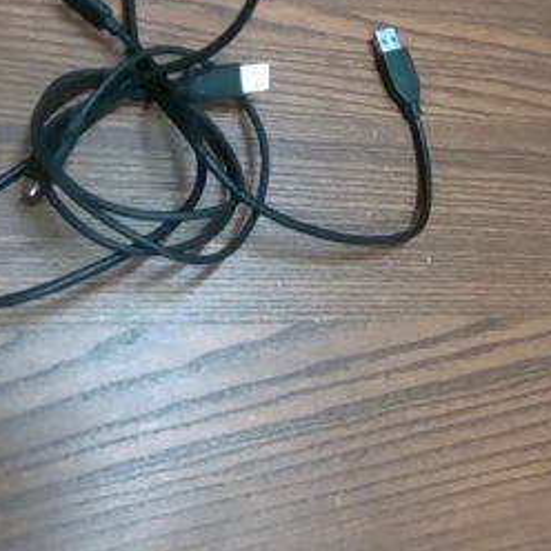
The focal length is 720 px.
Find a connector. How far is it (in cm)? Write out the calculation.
Pixel: (392, 56)
Opposite edges: (380, 29), (414, 113)
Size in the image = sqrt((414 - 380)^2 + (113 - 29)^2) = 91 px
Real size ≈ 4.7 cm
Depth = focal length * real size / size in the image = 720 * 4.7 / 91 = 37.2 cm
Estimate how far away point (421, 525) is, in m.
0.34
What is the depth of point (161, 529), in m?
0.30
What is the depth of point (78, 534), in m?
0.29
